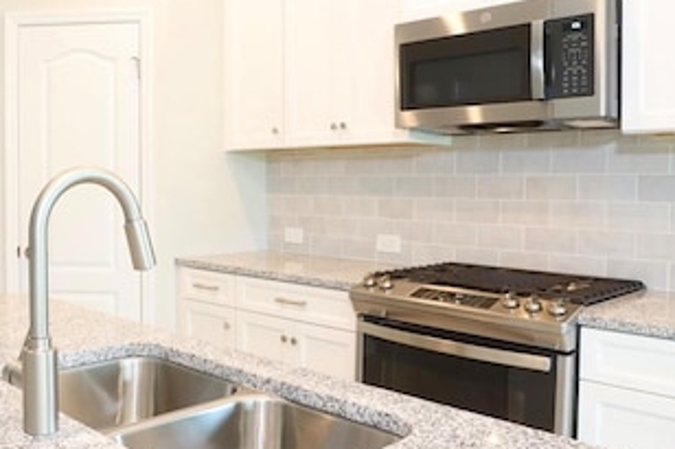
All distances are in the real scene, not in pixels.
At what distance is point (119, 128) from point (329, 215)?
3.67 ft

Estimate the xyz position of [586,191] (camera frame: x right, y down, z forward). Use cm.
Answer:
(88, -12, 283)

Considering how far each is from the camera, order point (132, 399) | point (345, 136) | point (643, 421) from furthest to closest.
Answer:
1. point (345, 136)
2. point (643, 421)
3. point (132, 399)

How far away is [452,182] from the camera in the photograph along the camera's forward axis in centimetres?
319

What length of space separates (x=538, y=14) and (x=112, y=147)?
76.2 inches

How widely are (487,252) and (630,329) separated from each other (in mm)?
995

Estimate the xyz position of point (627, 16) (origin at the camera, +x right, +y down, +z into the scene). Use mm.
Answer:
(866, -641, 2389)

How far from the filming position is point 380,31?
9.98 feet

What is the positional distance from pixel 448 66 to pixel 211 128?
1352 mm

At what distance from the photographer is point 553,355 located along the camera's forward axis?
7.22 feet

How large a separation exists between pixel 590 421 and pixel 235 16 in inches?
95.3

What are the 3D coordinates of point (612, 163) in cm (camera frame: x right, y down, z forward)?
(95, -22, 276)

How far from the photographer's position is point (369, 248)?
3.47 m

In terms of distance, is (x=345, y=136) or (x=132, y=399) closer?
(x=132, y=399)

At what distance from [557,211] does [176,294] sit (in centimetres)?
175

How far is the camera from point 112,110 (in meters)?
3.32

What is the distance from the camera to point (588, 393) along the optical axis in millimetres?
2198

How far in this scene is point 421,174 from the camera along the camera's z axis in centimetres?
330

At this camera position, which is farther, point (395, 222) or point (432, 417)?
point (395, 222)

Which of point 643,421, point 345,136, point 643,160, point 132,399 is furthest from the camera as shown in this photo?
point 345,136

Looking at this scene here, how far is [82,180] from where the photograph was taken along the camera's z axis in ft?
3.37

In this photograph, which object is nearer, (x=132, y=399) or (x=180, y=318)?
(x=132, y=399)

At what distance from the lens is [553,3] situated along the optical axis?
244 cm
